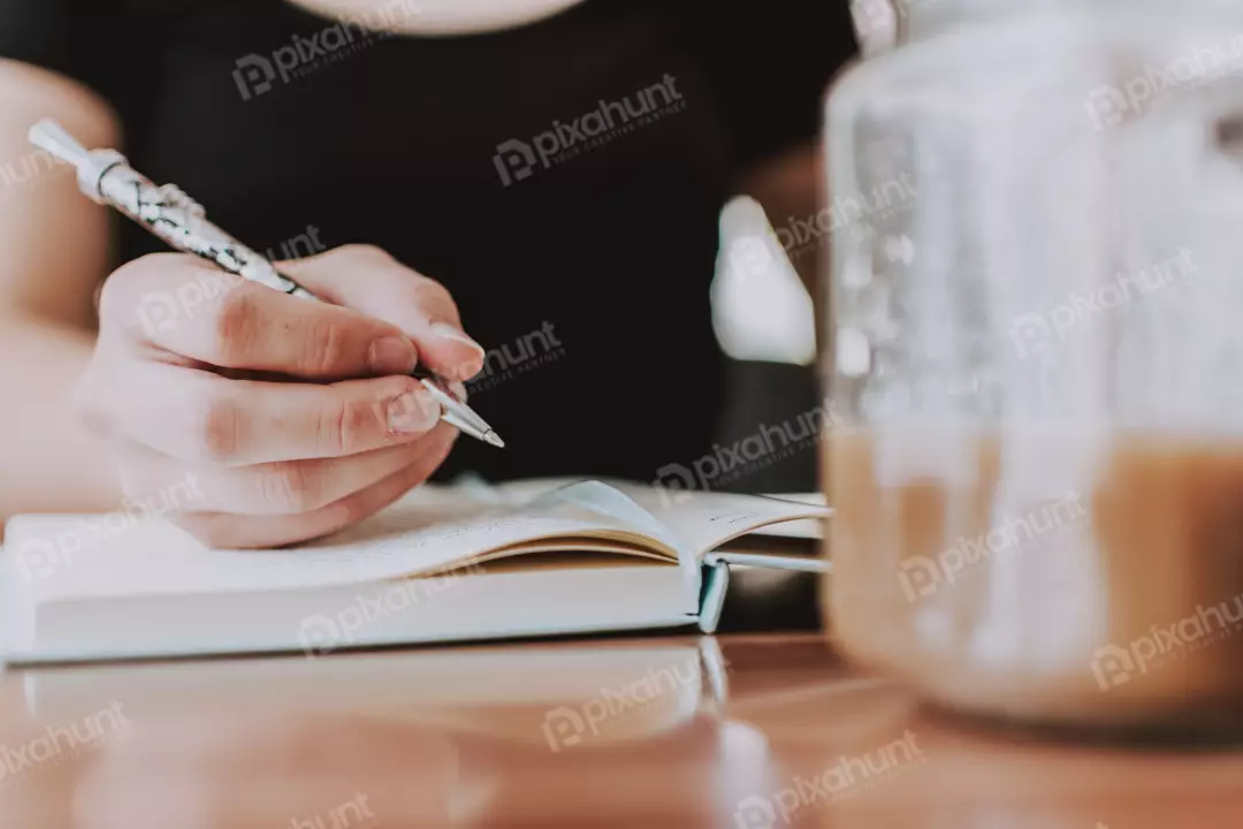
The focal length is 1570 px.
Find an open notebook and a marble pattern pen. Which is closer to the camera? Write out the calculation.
Open notebook: pixel (386, 575), depth ≈ 32.5 cm
Marble pattern pen: pixel (205, 240), depth ≈ 38.0 cm
Comparison: 32.5 < 38.0
Closer to the camera: open notebook
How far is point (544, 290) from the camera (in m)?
0.538
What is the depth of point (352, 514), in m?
0.375
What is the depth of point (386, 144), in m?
0.517
